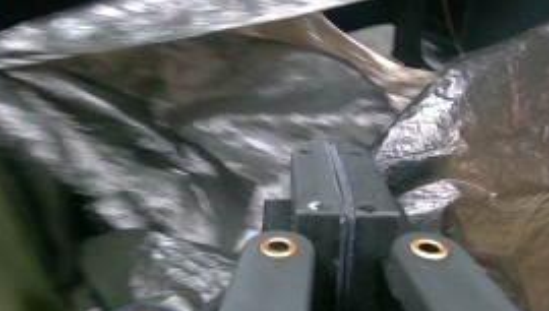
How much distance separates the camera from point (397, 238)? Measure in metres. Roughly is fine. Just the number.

0.07

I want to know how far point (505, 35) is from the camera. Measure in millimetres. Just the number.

1478

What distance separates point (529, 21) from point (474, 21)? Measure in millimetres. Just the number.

170

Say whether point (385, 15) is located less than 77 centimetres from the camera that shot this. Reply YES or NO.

NO.

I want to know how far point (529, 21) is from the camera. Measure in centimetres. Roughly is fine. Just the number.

141

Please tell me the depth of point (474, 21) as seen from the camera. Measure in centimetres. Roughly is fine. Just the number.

150

